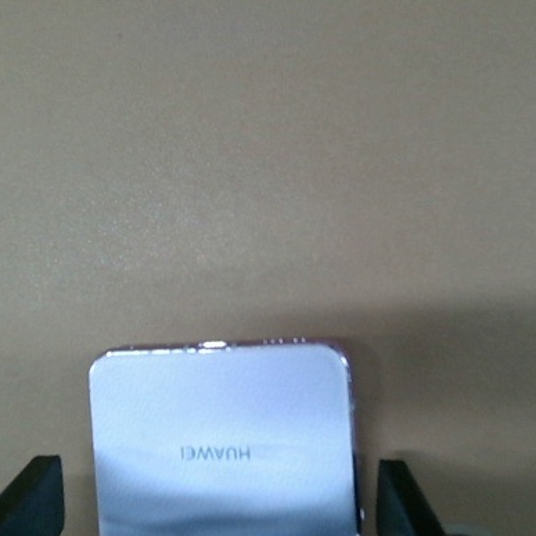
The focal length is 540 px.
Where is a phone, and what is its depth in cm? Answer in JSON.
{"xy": [225, 468], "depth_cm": 14.5}
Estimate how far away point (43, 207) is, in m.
0.171
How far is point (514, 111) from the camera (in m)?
0.153
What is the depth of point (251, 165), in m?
0.163
